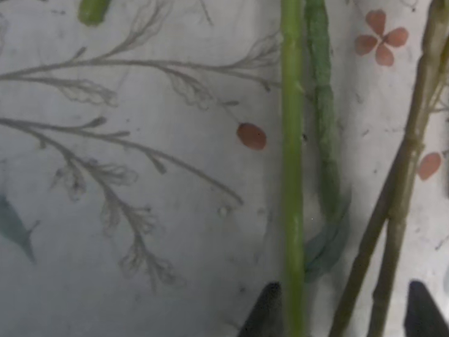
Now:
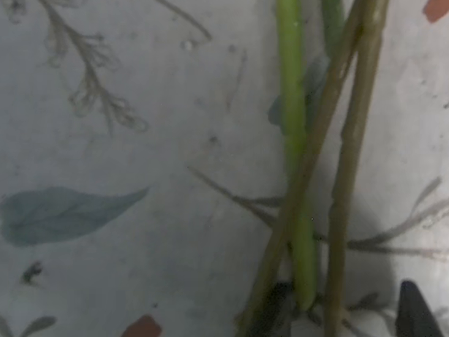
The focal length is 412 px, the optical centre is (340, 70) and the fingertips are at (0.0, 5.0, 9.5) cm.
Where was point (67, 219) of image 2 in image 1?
out of view
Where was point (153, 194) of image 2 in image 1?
out of view
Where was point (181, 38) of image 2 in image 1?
[218, 205]
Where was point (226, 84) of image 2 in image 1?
[255, 241]
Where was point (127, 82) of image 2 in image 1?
[170, 245]
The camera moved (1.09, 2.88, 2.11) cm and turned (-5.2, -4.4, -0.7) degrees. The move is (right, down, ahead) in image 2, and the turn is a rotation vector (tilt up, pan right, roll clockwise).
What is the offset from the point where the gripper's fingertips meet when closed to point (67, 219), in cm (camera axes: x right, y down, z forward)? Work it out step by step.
Same point in image 1: out of view, so can't triangulate
Depth ≈ 9.1 cm
Right of the camera ≈ -6.1 cm
Down from the camera ≈ 3.1 cm
Offset = (right, down, depth) − fingertips = (-6.1, 3.1, 9.1) − (0.0, 5.0, 9.5) = (-6.1, -1.9, -0.4) cm
Would closing now pinch that exact spot? no
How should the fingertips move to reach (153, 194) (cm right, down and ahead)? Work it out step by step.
Same point in image 1: out of view, so can't triangulate
Depth ≈ 9.3 cm
Right of the camera ≈ -4.2 cm
Down from the camera ≈ 2.6 cm
Offset = (right, down, depth) − fingertips = (-4.2, 2.6, 9.3) − (0.0, 5.0, 9.5) = (-4.2, -2.4, -0.2) cm
Would closing now pinch that exact spot? no
